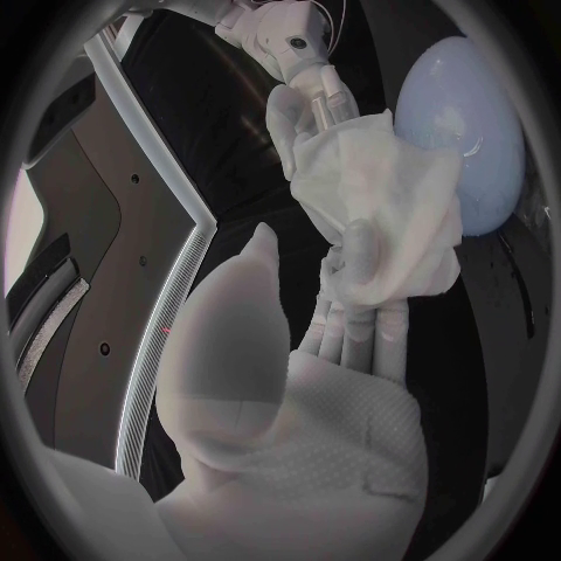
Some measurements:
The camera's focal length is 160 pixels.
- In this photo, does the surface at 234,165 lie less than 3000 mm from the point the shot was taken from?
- yes
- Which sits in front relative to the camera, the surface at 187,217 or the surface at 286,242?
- The surface at 286,242 sits closer.
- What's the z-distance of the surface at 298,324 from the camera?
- About 729 mm.
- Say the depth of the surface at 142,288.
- It's roughly 913 mm from the lens.
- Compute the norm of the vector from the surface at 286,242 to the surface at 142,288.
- Looks like 1106 mm.
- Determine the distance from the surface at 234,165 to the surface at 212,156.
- It's about 220 mm.
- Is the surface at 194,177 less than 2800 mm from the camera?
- yes
